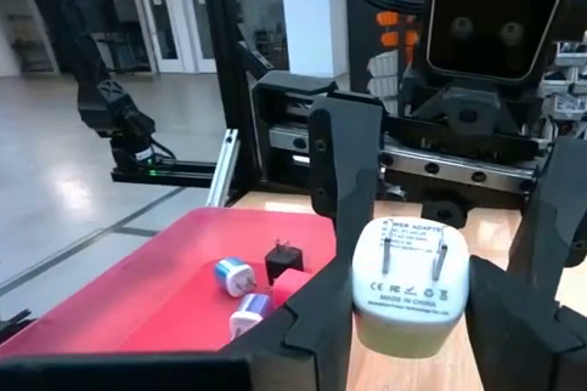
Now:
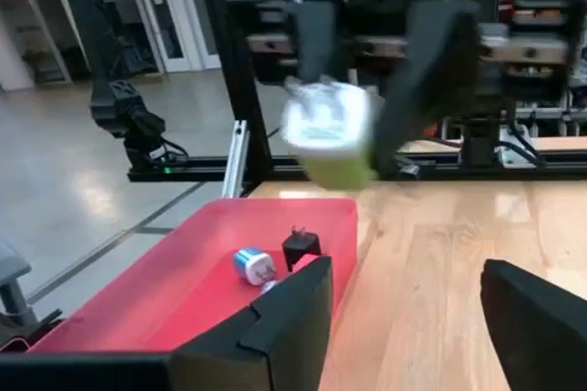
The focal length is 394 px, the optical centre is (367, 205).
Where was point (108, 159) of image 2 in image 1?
[90, 154]
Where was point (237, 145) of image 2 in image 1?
[226, 153]
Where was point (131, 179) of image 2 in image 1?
[115, 178]
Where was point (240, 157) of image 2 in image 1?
[228, 165]
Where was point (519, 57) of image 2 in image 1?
moved
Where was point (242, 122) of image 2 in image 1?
[233, 130]
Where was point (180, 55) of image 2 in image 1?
[174, 56]
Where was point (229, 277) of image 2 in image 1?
[208, 287]
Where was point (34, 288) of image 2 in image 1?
out of view
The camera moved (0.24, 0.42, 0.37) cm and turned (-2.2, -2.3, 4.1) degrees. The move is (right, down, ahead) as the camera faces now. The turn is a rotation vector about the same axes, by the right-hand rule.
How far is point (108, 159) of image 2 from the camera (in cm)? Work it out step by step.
In image 1: (90, 154)
Lens distortion: small
With the camera's turn undone = (90, 154) rotated by (2.2, 2.3, -4.1) degrees = (108, 159)
Shift in x = 108 - 108 = 0 px, too small to triangulate
Depth by eye ≈ 353.3 cm
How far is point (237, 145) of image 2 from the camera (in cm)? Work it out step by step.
In image 1: (226, 153)
Lens distortion: small
With the camera's turn undone = (226, 153) rotated by (2.2, 2.3, -4.1) degrees = (239, 148)
Shift in y = 148 - 145 = 3 px, too small to triangulate
Depth by eye ≈ 61.2 cm
